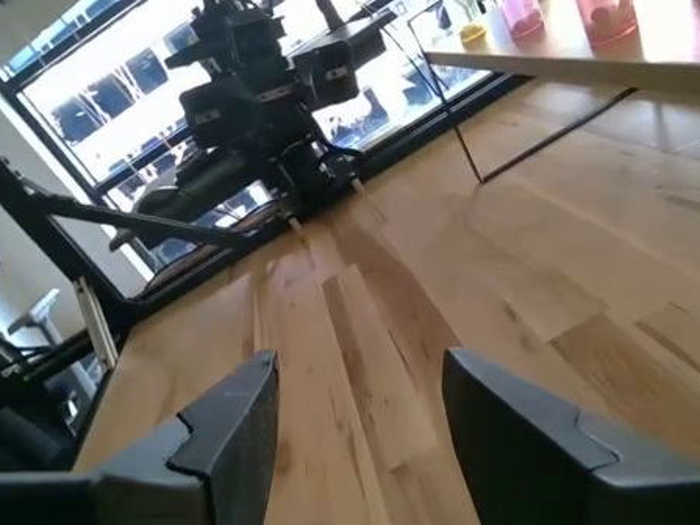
(1) how far up or down should you move the gripper, in its own frame, to line up on the pink bottle at (600,30)?
(1) 3.4 in down
(2) 3.4 in up
Solution: 2
(2) Side of the pink bottle at (600,30) with respect to the end effector: left or right?
(1) right
(2) left
Solution: 1
(3) Advance the TCP 20 in along its approach direction: would it remain short of the pink bottle at (600,30)?
(1) Yes
(2) No
Solution: 2
